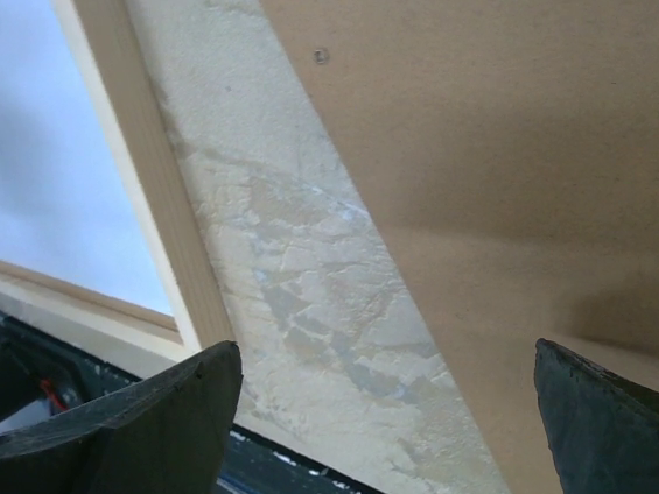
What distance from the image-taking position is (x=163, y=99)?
0.22 meters

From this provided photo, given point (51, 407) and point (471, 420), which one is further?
point (51, 407)

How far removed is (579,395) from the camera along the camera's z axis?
104mm

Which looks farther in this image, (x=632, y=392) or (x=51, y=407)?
(x=51, y=407)

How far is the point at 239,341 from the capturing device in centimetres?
27.9

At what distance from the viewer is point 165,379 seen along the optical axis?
0.368 ft

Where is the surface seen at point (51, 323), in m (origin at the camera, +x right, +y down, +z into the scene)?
(-0.230, 0.064, 0.449)

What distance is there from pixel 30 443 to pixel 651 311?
14.3 centimetres

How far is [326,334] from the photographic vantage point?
0.23m

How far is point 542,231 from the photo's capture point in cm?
14.0

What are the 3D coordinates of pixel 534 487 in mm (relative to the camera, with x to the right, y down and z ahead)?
(81, 96, 189)

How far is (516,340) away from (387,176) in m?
0.07

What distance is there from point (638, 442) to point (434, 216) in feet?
0.31

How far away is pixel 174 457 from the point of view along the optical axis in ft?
0.34

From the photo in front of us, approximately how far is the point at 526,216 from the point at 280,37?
9.5 cm

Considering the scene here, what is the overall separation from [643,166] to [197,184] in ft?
0.59

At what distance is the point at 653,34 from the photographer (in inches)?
4.10

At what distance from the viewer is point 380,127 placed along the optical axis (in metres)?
0.16

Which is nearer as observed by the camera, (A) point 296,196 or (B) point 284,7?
(B) point 284,7

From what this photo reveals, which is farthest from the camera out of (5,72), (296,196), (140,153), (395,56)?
(5,72)

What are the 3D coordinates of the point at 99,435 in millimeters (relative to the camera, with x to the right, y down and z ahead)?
(-35, 29, 81)

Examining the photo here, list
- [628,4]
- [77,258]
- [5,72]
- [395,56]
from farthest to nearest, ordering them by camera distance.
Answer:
1. [77,258]
2. [5,72]
3. [395,56]
4. [628,4]

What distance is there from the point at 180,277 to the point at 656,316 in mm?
200
